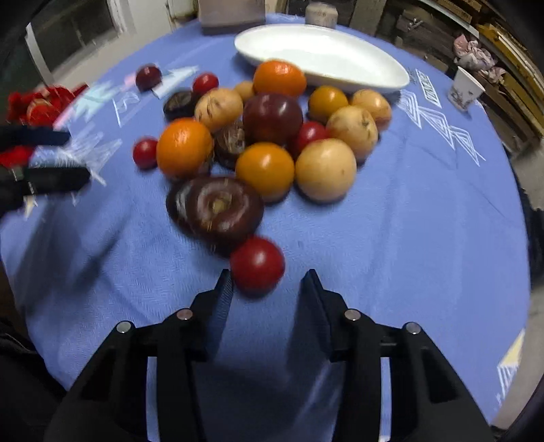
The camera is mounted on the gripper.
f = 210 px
(1) Let me know the depth of pixel (241, 97).
Solution: 6.7 inches
(2) How far does the camera sit from pixel (401, 208)?
Solution: 5.8 inches
(3) What's the depth of pixel (435, 254) in this frame?
Solution: 5.2 inches
(4) camera to pixel (271, 181) distance pls
Solution: 4.9 inches
(5) In this picture, how far from the camera is pixel (235, 211)?
Solution: 4.1 inches
